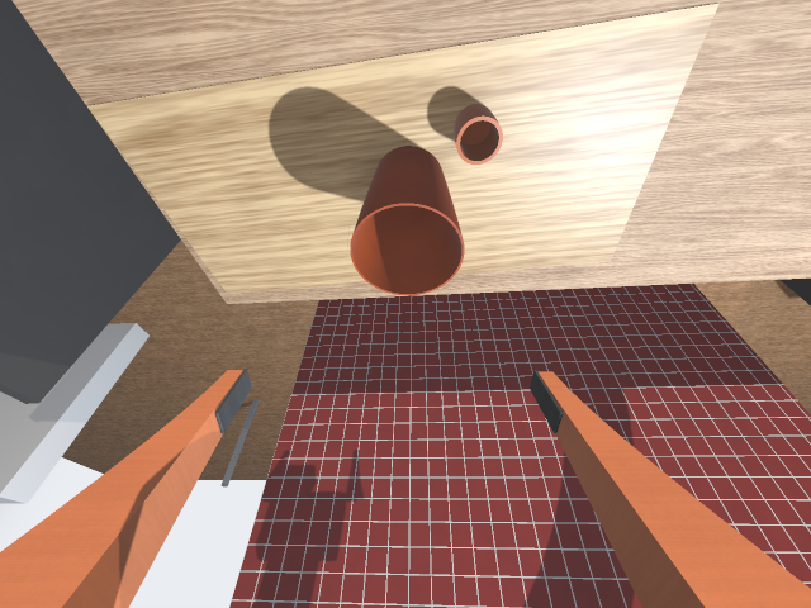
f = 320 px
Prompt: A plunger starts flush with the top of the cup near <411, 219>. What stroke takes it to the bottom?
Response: 0.131 m

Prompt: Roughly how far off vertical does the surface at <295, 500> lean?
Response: 0°

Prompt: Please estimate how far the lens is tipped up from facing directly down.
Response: 46°

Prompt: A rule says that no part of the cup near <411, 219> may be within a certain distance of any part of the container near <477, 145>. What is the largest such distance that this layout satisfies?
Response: 0.023 m

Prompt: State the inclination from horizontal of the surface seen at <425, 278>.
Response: 87°

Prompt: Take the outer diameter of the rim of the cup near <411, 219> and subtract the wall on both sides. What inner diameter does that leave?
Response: 0.091 m

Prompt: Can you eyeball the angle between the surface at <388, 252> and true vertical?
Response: 4°

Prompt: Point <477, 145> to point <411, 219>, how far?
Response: 0.104 m

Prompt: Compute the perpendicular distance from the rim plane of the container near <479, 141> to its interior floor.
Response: 0.038 m

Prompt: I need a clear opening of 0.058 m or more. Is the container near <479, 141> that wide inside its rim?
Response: No

